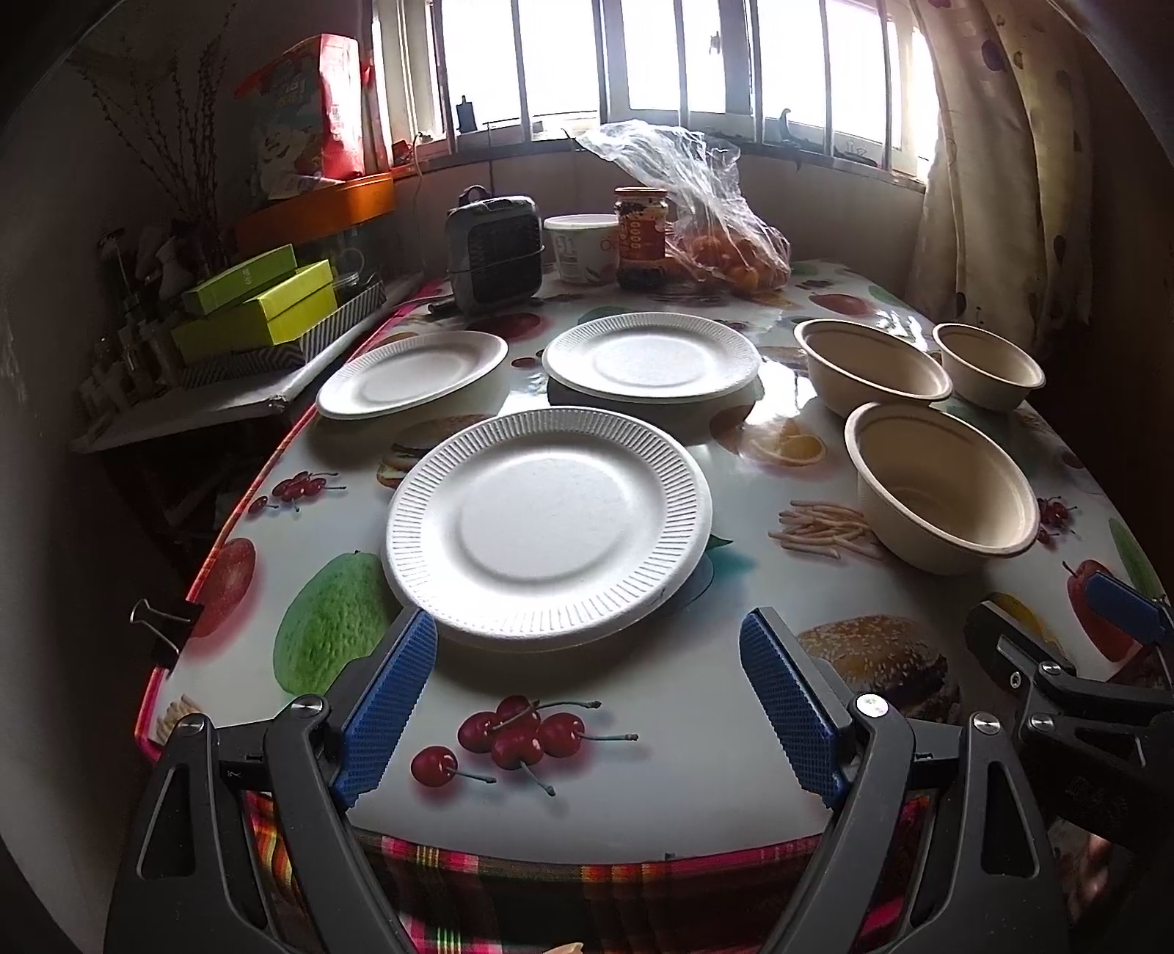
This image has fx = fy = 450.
Looking at the picture, what's the actual width of the white paper plate at (544,528)? Roughly is fine.
Answer:
I'd estimate 17 centimeters.
Distance of the paper cup from the lens? Roughly is fine.
Answer:
I'd say 51 centimeters.
